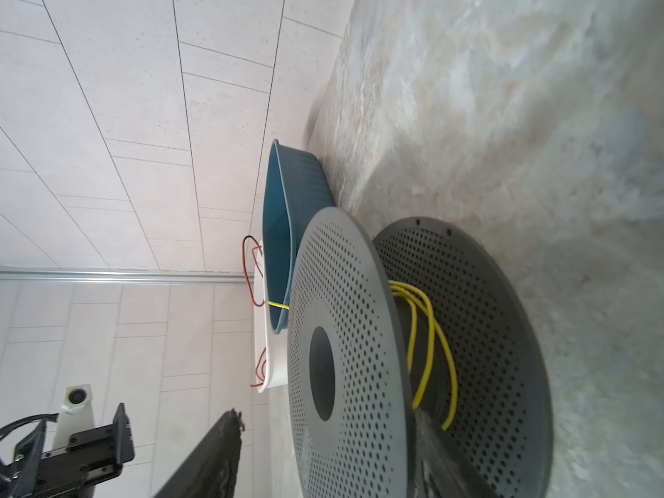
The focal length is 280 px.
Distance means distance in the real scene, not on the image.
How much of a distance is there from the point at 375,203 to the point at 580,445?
195 mm

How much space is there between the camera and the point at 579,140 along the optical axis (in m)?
0.11

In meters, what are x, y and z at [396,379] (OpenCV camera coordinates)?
(0.023, 0.043, 0.097)

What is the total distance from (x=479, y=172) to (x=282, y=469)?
66.8 centimetres

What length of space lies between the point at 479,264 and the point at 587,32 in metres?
0.09

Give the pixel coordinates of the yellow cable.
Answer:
[431,341]

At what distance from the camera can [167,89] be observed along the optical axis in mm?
415

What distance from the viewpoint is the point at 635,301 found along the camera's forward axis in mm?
93

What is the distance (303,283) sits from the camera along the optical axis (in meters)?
0.21

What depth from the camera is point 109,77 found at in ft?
1.28

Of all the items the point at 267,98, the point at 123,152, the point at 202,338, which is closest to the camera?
the point at 267,98

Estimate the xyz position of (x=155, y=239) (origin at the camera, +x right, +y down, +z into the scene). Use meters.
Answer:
(-0.465, -0.021, 0.728)

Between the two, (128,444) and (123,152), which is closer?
(128,444)

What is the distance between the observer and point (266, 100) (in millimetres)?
449

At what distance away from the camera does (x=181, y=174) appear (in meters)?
0.55

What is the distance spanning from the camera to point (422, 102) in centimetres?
20.3

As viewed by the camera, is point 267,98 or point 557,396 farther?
point 267,98

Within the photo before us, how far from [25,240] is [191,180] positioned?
1.527 ft
